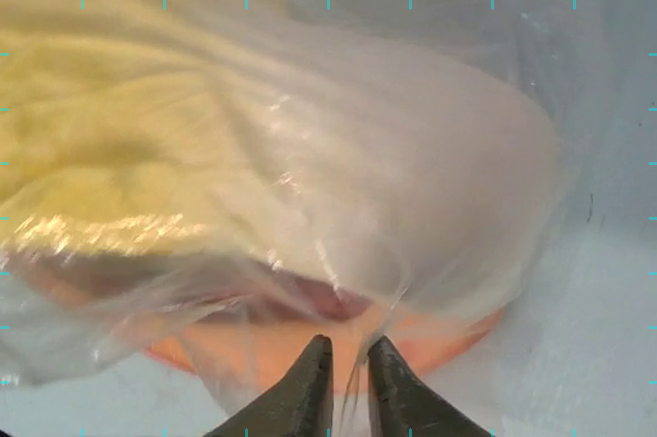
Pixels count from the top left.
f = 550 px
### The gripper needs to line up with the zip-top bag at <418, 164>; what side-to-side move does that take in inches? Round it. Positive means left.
-1

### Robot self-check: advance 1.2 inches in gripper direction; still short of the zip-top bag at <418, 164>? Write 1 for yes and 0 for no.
1

